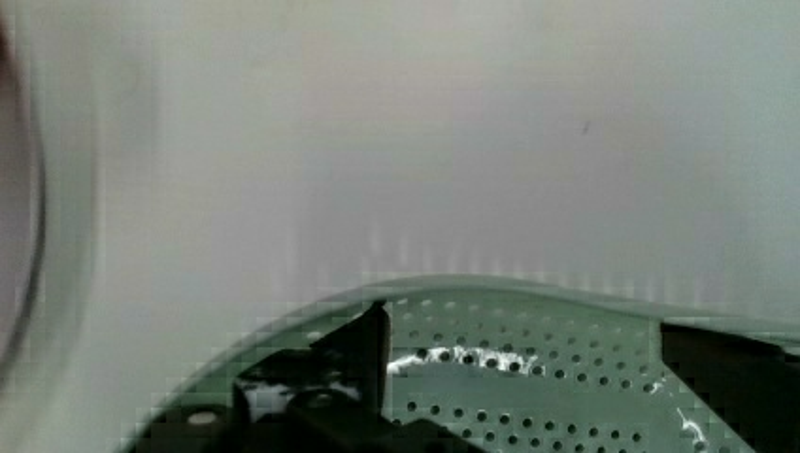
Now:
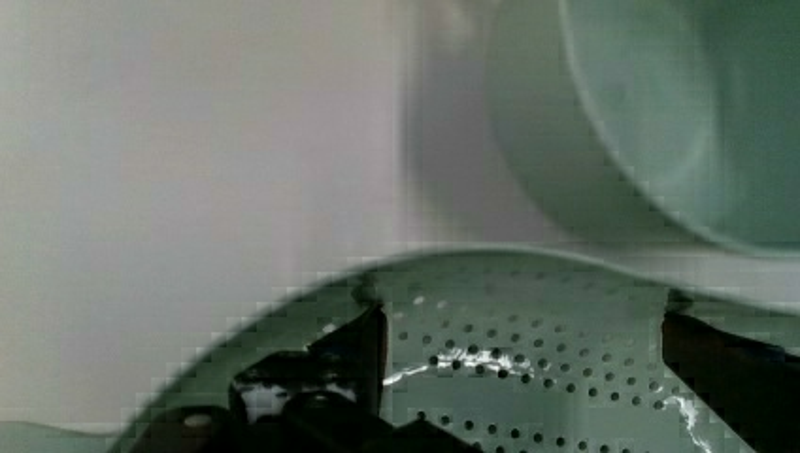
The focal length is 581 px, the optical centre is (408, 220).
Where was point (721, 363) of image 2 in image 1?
on the gripper
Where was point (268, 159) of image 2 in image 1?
out of view
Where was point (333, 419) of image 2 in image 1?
on the gripper
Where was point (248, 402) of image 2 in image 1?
on the gripper
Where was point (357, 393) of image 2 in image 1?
on the gripper
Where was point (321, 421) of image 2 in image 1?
on the gripper
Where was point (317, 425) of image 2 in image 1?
on the gripper
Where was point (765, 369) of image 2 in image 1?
on the gripper
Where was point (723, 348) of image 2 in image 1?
on the gripper
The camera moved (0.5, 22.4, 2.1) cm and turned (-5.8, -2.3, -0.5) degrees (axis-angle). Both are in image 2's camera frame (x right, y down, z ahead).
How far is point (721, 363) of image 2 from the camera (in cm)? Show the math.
Match in image 1: it moves with the camera, so can't triangulate
Depth by eye ≈ 14.2 cm
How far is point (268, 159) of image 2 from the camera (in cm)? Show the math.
Match in image 1: out of view, so can't triangulate
Depth by eye ≈ 20.5 cm
